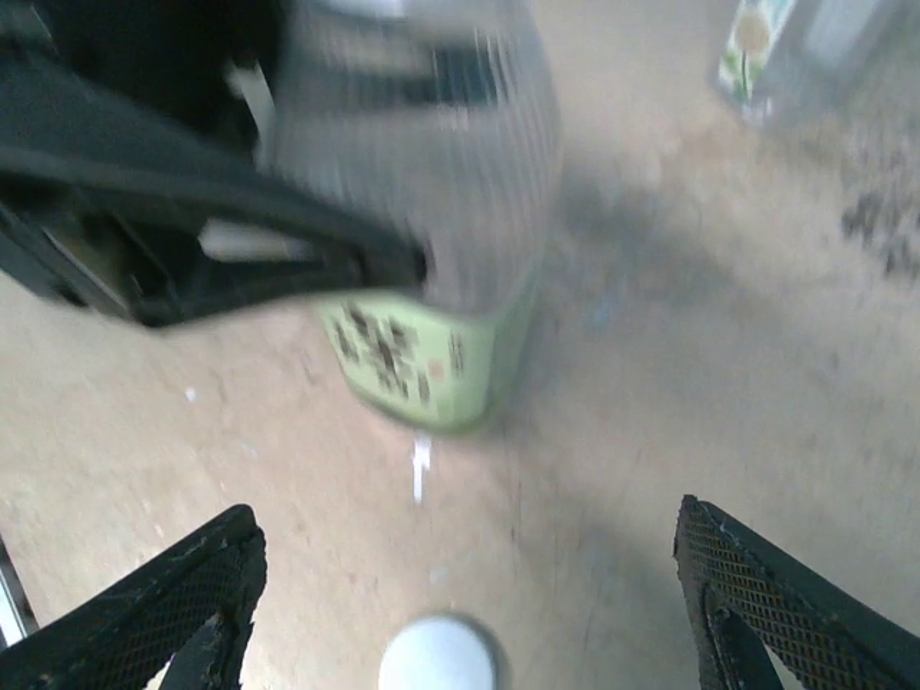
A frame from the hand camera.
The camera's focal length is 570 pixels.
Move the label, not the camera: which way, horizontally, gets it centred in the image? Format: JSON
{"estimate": "left"}
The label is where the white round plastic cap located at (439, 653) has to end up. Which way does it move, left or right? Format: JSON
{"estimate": "right"}
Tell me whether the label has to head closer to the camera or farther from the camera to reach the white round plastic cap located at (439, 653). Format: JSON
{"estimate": "closer"}
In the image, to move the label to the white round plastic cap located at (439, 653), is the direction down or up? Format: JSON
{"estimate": "down"}
